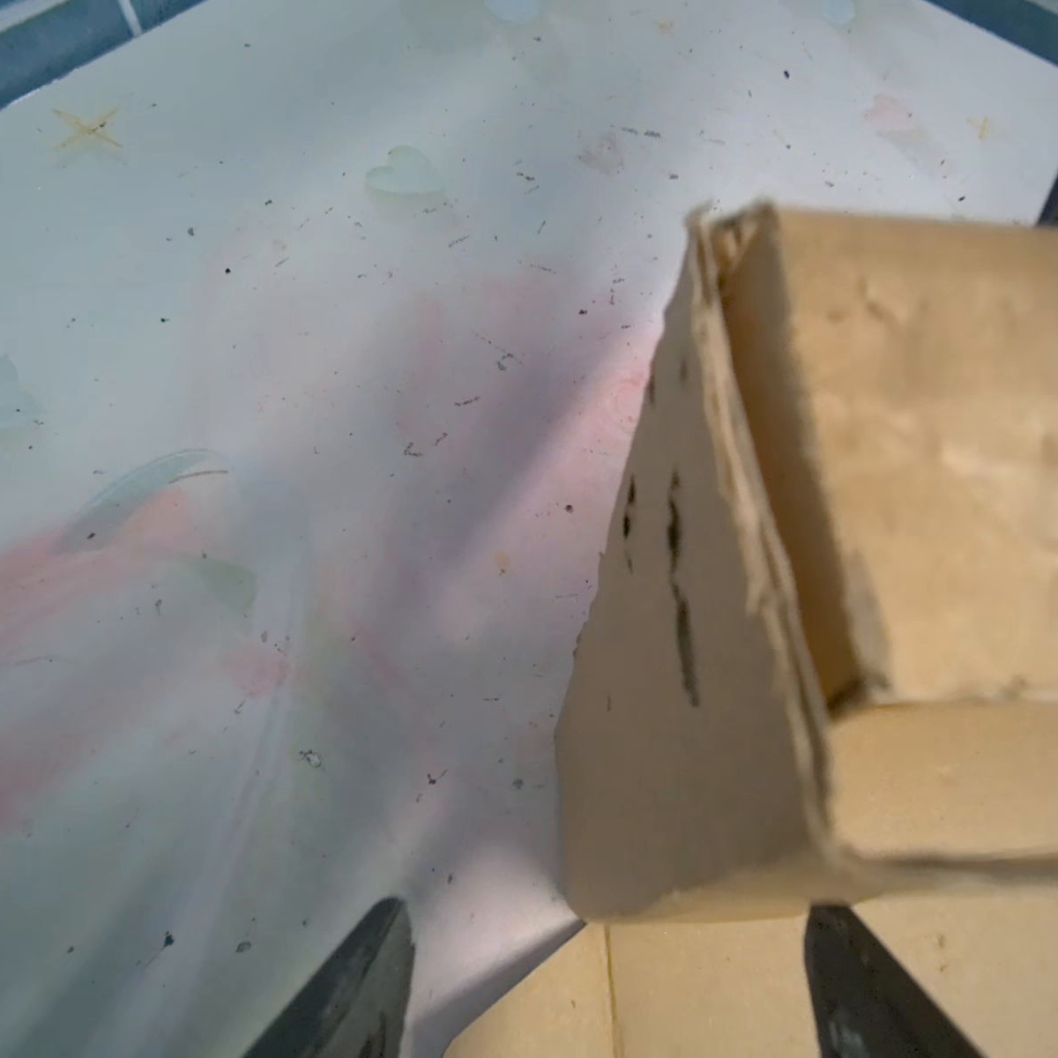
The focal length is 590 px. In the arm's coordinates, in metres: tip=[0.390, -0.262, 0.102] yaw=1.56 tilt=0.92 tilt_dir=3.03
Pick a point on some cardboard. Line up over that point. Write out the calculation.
Cardboard: pixel (973, 490)
Going straight down, the gripper lands at: (553, 905)
Error right in the picture ~ 0.028 m
Error up in the picture ~ 0.036 m
Picture right, in the arm's axes = (cos(yaw), sin(yaw)) = (cos(1.56), sin(1.56)) = (0.011, 1.000)
Picture up, in the arm's axes = (-sin(yaw), cos(yaw)) = (-1.000, 0.011)
Move = error right * picture right + error up * picture up = 0.028 * (0.011, 1.000) + 0.036 * (-1.000, 0.011) = (-0.036, 0.028) m
New position = tip + move = (0.390, -0.262) + (-0.036, 0.028) = (0.354, -0.234) m
Length of the move = sqrt((-0.036)**2 + 0.028**2) = 0.046 m
Lined up already (within 0.02 m)? 0.046 >= 0.02, so no
